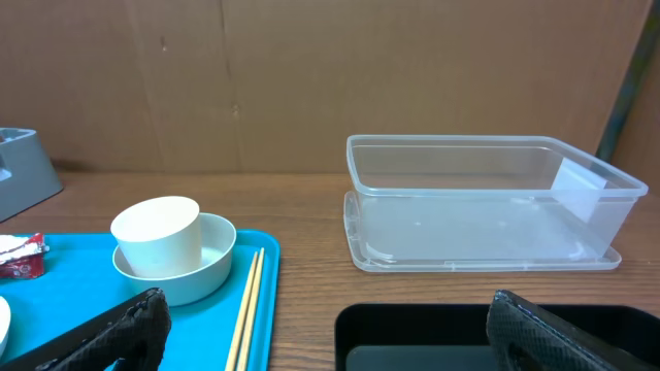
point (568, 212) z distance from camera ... 0.360 meters
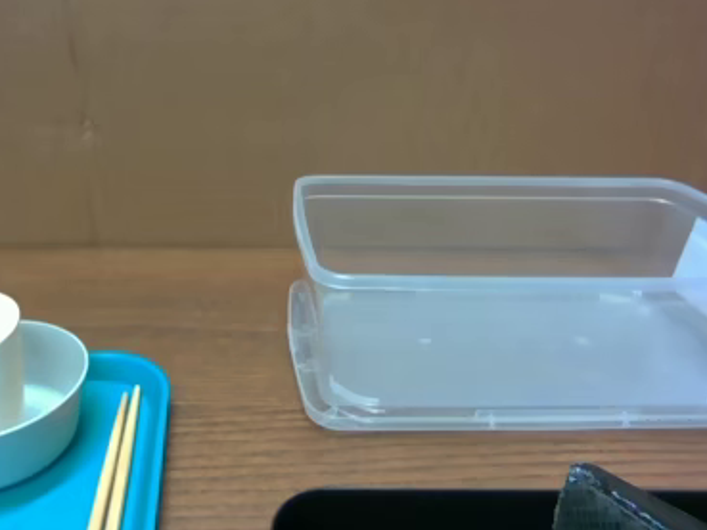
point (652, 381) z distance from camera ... 0.419 meters
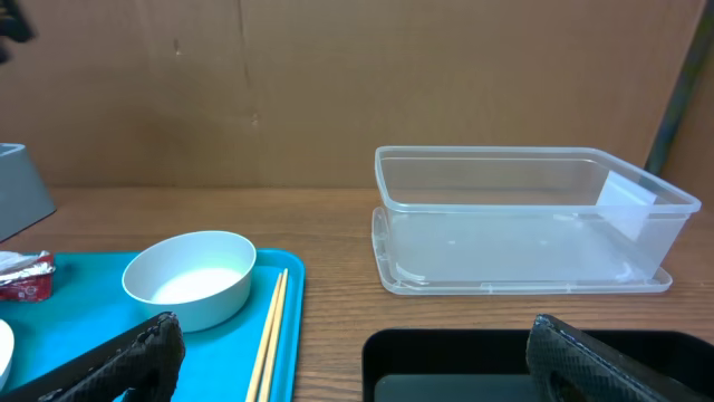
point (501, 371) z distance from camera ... 0.287 meters
